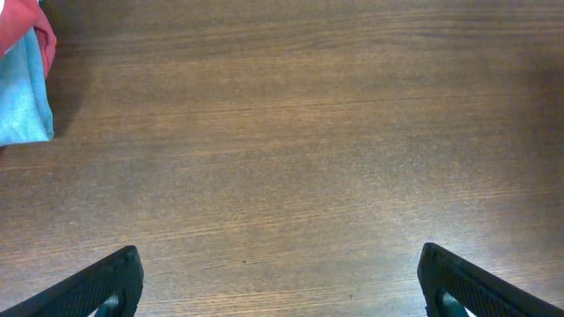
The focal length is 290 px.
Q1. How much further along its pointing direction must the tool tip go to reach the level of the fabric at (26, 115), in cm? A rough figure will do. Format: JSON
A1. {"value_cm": 14}

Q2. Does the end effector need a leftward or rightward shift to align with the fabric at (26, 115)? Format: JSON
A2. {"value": "left"}

